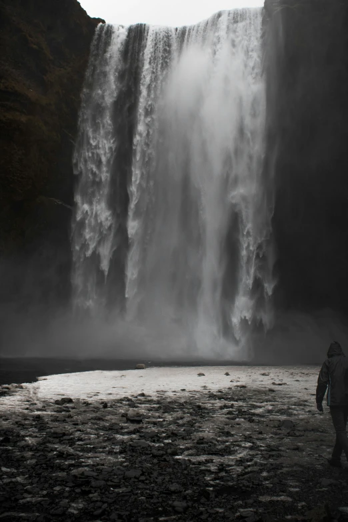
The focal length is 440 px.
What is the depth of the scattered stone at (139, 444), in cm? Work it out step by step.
Edge pixels: (129, 443), (148, 443)
Actual size ≈ 26.6 cm
Size in pixels = 148 − 129 = 19 px
Distance from the camera = focal length × actual size ÷ size in pixels = 440 × 26.6 ÷ 19 = 616.0 cm
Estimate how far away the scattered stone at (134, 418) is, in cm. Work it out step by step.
Edge pixels: (125, 419), (142, 419)
Actual size ≈ 28.8 cm
Size in pixels = 142 − 125 = 17 px
Distance from the camera = focal length × actual size ÷ size in pixels = 440 × 28.8 ÷ 17 = 745.4 cm
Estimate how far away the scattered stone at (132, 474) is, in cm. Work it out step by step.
Edge pixels: (124, 474), (141, 474)
Actual size ≈ 18.8 cm
Size in pixels = 141 − 124 = 17 px
Distance from the camera = focal length × actual size ÷ size in pixels = 440 × 18.8 ÷ 17 = 486.6 cm
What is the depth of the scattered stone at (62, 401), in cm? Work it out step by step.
Edge pixels: (54, 402), (72, 399)
Actual size ≈ 38.2 cm
Size in pixels = √((72 − 54)² + (402 − 399)²) = 18 px
Distance from the camera = focal length × actual size ÷ size in pixels = 440 × 38.2 ÷ 18 = 933.8 cm
